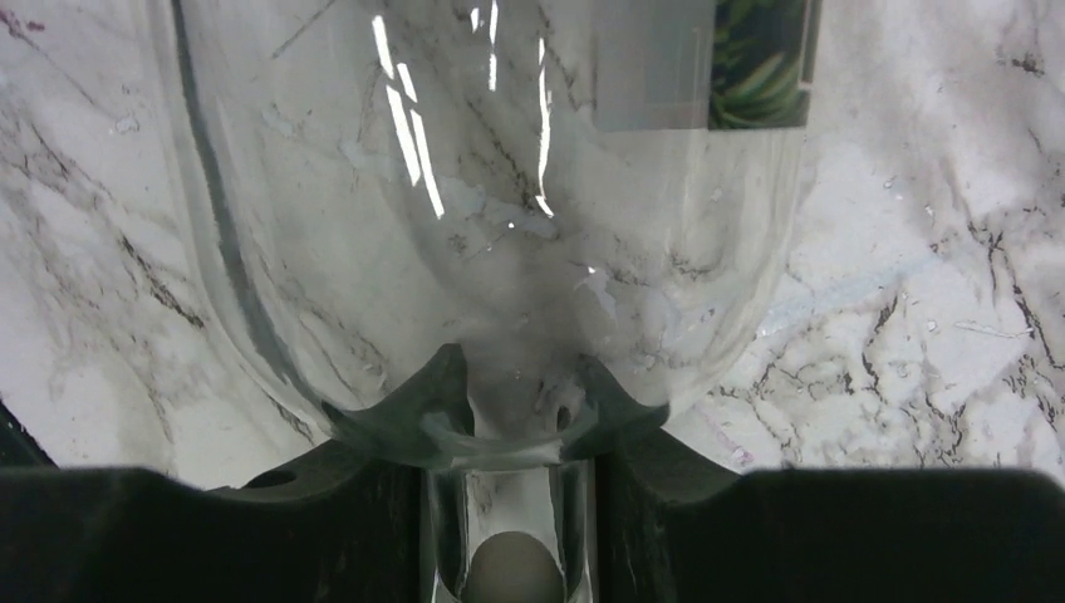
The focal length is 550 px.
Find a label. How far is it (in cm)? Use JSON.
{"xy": [703, 62], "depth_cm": 12.5}
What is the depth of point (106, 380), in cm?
15.8
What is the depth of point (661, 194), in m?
0.14
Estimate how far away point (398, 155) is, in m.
0.13
